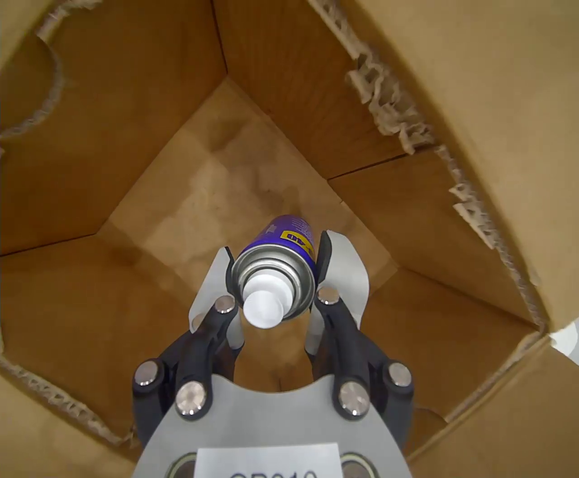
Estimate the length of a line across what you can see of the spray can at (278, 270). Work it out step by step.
Actual span ~ 4.0 cm
Edge pixels: (232, 272), (314, 270)
Span in the image = sqrt((314 - 232)**2 + (272 - 270)**2) = 82 px
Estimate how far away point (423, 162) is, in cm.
10.6
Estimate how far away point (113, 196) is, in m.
0.210
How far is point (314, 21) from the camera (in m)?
0.086
